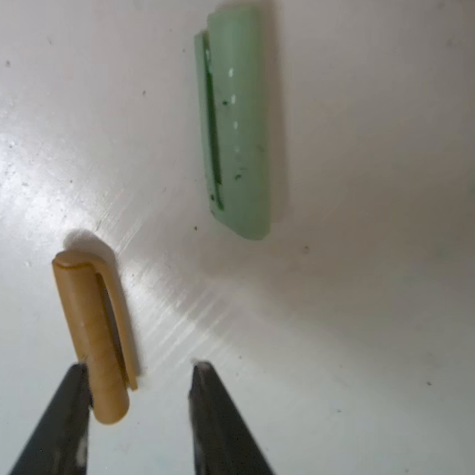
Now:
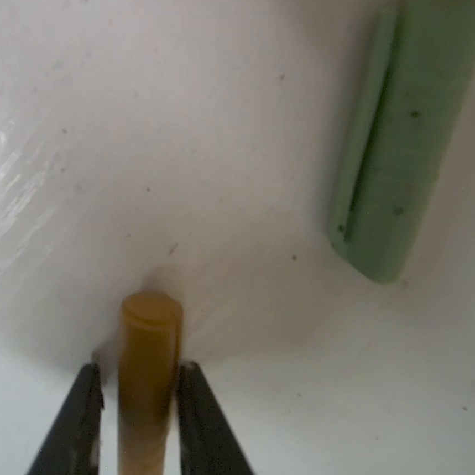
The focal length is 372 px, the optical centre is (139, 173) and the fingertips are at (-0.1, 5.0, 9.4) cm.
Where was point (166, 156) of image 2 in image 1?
[78, 156]
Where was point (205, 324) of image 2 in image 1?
[139, 285]
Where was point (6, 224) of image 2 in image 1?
out of view
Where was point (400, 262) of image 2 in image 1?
[265, 220]
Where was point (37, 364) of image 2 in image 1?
[22, 319]
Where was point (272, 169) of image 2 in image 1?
[156, 158]
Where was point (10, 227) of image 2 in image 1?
out of view
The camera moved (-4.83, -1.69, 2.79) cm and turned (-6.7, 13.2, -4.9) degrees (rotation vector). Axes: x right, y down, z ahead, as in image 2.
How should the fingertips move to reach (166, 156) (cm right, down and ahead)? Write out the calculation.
Match in image 1: (78, 156)
Lens distortion: small
With the camera's turn undone = (78, 156) rotated by (6.7, -13.2, 4.9) degrees = (-13, 100)
Shift in x = -13 - 166 = -179 px
Pixels from centre = -13 - 139 = -152 px
Depth = (focal length * move right - pixels from centre * move ahead) / shift = (372 * (-4.83) - (-152) * 2.79) / (-179) = (-1796.76 - (-424.08)) / (-179) = -1372.68 / (-179) = 7.7 cm
Right of the camera = (x - centre x) * depth / focal length = (166 - 139) * 7.7 / 372 = 0.6 cm
Down from the camera = (y - centre y) * depth / focal length = (156 - 173) * 7.7 / 372 = -0.4 cm
Offset = (right, down, depth) - fingertips = (0.6, -0.4, 7.7) - (-0.1, 5.0, 9.4) = (0.7, -5.4, -1.7) cm
Between the fingers? no
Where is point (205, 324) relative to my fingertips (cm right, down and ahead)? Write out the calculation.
Match in image 1: (139, 285)
Lens distortion: small
With the camera's turn undone = (139, 285) rotated by (6.7, -13.2, 4.9) degrees = (45, 237)
Shift in x = 45 - 205 = -160 px
Pixels from centre = 45 - 139 = -94 px
Depth = (focal length * move right - pixels from centre * move ahead) / shift = (372 * (-4.83) - (-94) * 2.79) / (-160) = (-1796.76 - (-262.26)) / (-160) = -1534.5 / (-160) = 9.6 cm
Right of the camera: about 1.7 cm
Down from the camera: about 3.7 cm
Offset = (right, down, depth) - fingertips = (1.7, 3.7, 9.6) - (-0.1, 5.0, 9.4) = (1.8, -1.3, 0.2) cm
Between the fingers? maybe
